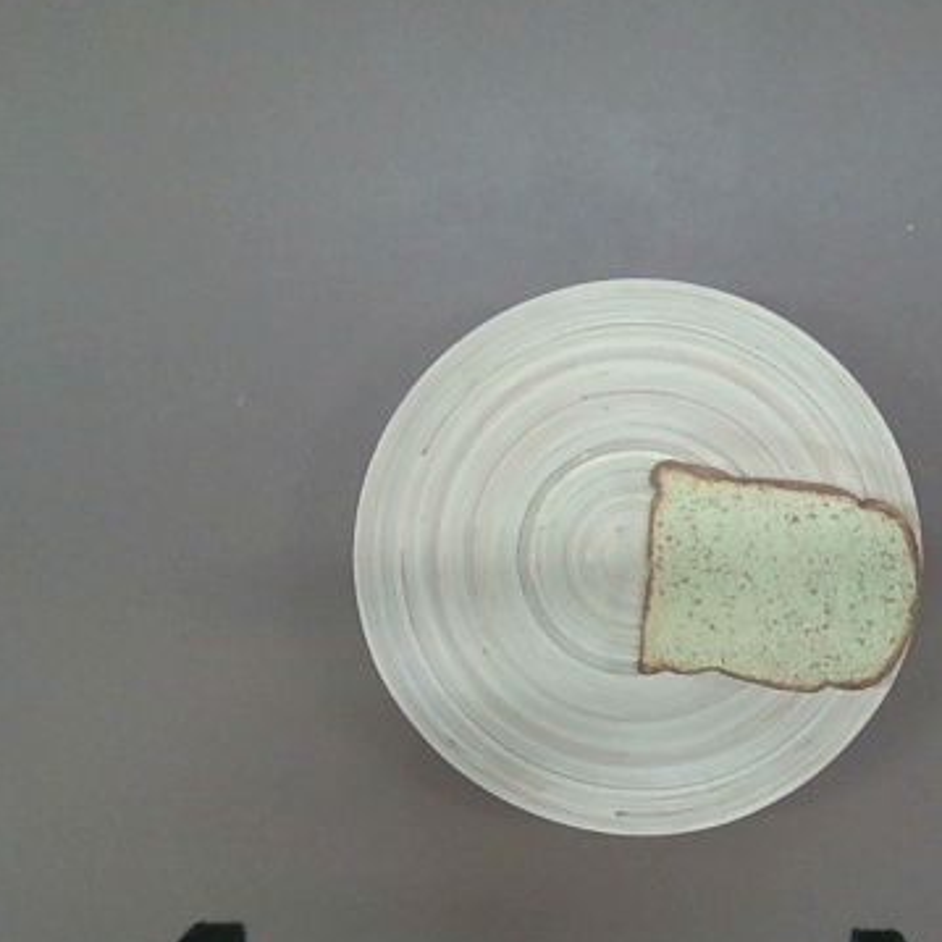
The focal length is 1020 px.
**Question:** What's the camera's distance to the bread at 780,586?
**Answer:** 53.0 centimetres

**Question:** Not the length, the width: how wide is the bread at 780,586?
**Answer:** 13.9 centimetres

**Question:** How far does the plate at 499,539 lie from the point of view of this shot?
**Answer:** 55.7 centimetres

